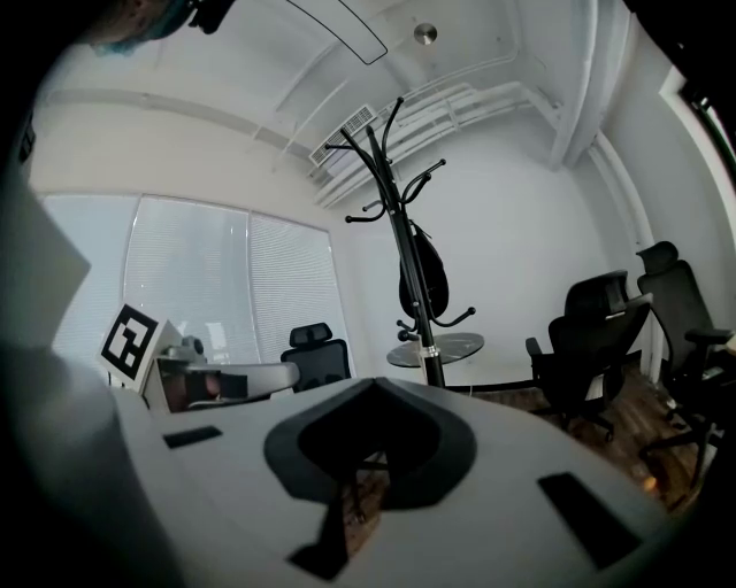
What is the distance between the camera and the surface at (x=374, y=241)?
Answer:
~2.24 m.
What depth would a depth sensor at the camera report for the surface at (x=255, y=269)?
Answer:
~1.50 m.
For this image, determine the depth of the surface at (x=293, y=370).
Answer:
~0.15 m.
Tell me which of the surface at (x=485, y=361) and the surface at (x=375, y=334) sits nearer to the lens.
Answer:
The surface at (x=485, y=361).
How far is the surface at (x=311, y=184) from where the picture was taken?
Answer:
~2.26 m.
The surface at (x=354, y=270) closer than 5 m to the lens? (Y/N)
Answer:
Y.
